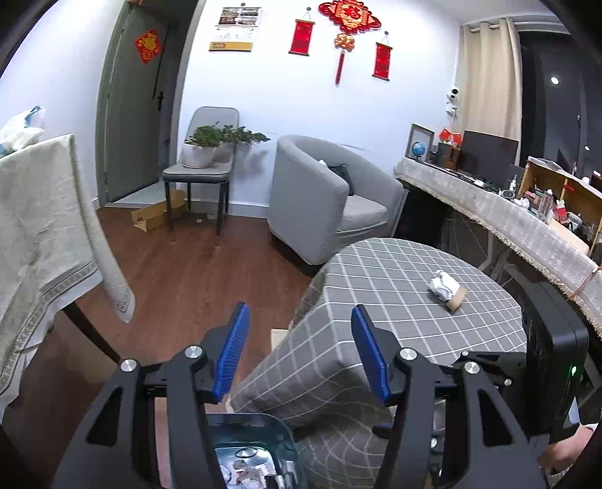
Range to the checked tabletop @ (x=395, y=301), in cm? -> 31.7 cm.
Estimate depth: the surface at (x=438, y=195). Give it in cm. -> 124.1 cm.
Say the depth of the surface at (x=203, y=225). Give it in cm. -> 149.7 cm.
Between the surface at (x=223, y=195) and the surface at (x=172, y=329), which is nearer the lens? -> The surface at (x=172, y=329).
